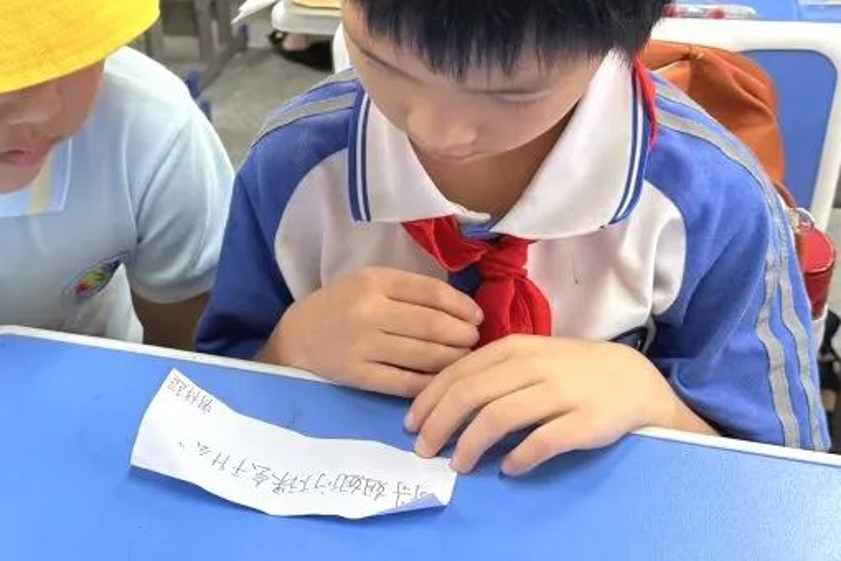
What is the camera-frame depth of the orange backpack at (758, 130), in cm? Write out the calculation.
Edge pixels: (646, 44), (827, 312)
True size parallel to the image plane ≈ 26.9 cm
Size in pixels = √((827 - 646)² + (312 - 44)²) = 323 px
Focal length ≈ 1220 px
Distance from the camera = focal length · true size / size in pixels = 1220 · 26.9 / 323 = 101.6 cm
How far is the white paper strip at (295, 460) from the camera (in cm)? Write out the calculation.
Edge pixels: (148, 404), (447, 506)
True size parallel to the image plane ≈ 16.9 cm
Size in pixels = √((447 - 148)² + (506 - 404)²) = 316 px
Distance from the camera = focal length · true size / size in pixels = 1220 · 16.9 / 316 = 65.2 cm
